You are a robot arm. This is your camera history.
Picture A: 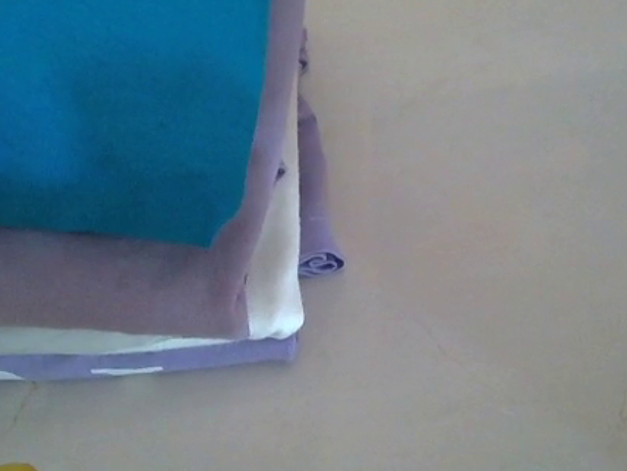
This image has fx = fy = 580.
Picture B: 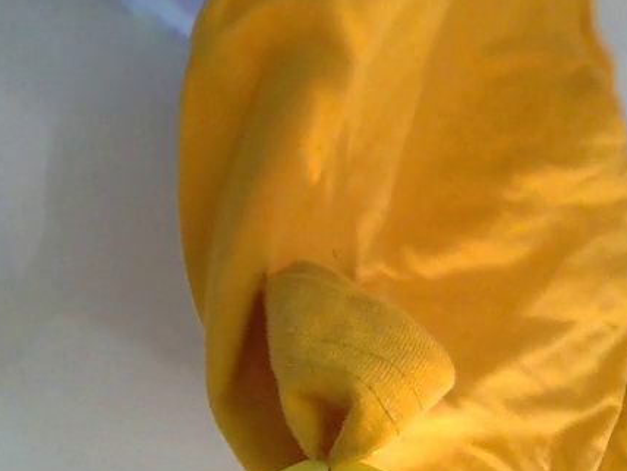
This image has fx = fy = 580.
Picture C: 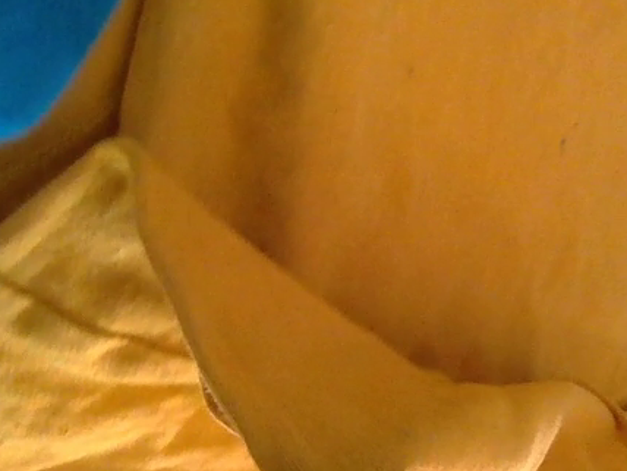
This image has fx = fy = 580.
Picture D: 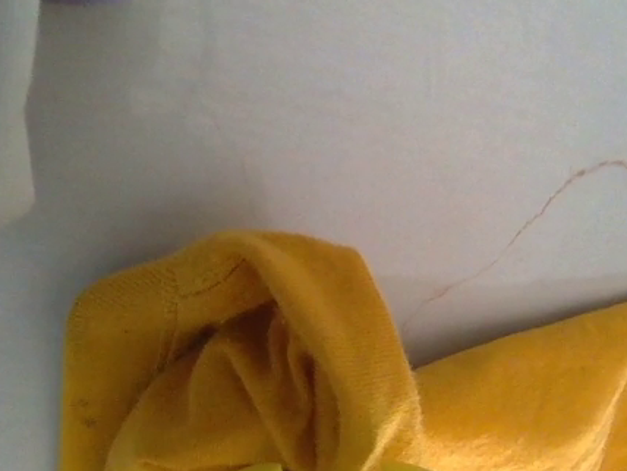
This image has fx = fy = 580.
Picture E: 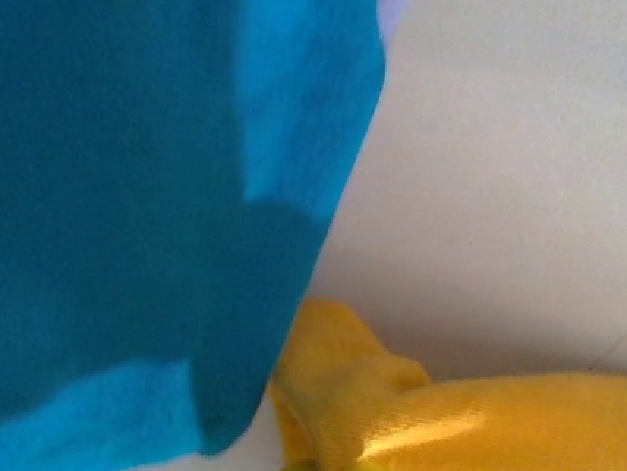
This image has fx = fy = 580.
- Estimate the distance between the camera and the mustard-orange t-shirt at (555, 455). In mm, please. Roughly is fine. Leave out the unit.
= 160
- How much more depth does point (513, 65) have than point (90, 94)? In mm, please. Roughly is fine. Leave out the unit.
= 30
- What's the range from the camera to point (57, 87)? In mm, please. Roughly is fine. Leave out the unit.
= 140
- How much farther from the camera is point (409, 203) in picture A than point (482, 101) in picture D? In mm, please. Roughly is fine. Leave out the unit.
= 90
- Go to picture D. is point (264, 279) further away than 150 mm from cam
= no
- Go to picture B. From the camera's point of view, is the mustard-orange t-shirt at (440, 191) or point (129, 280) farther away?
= mustard-orange t-shirt at (440, 191)
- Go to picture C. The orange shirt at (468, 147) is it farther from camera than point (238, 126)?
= yes
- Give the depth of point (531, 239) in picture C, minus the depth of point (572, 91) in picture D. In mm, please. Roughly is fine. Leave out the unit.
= 83
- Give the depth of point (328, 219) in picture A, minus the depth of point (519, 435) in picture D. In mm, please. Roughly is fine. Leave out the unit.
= 77
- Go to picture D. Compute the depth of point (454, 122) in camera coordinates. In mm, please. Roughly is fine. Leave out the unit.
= 134
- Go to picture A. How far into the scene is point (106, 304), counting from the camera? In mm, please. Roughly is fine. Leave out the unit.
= 140
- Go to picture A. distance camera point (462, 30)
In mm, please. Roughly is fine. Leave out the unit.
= 316
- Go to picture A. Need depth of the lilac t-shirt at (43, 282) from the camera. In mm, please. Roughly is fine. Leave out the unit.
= 137
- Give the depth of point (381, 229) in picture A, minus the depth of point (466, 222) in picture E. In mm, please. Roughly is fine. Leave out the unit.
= 40
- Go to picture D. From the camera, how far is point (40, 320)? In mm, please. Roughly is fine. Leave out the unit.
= 115
